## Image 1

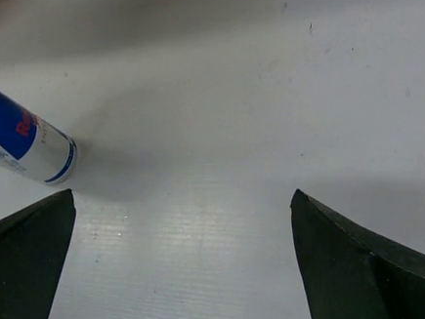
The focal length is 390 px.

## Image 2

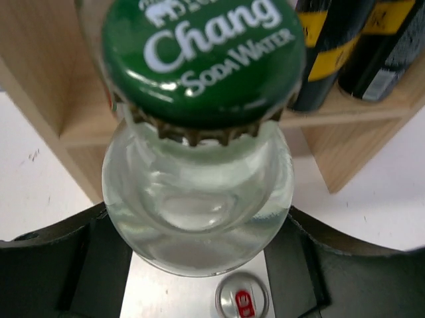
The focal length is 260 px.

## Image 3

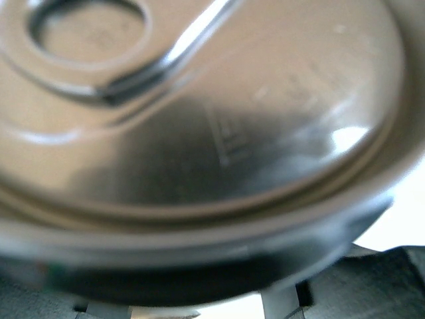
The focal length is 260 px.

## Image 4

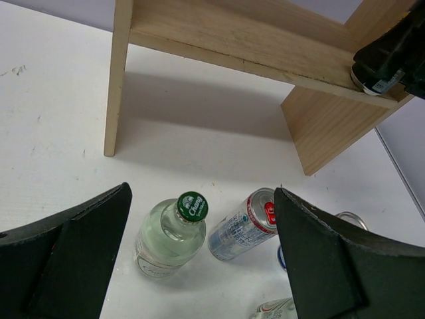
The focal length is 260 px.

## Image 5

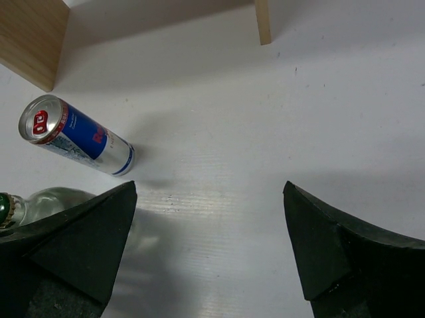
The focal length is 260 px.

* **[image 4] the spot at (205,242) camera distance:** 37.7 cm
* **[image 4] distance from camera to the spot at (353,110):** 44.7 cm
